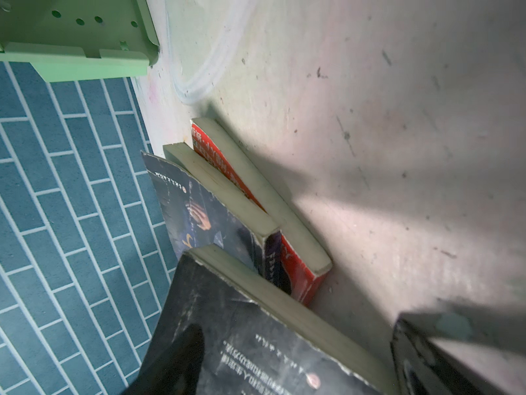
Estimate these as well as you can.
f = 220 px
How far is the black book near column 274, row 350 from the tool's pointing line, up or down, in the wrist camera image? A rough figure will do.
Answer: down 4 mm
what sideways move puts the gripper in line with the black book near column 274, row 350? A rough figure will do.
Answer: left 8 mm
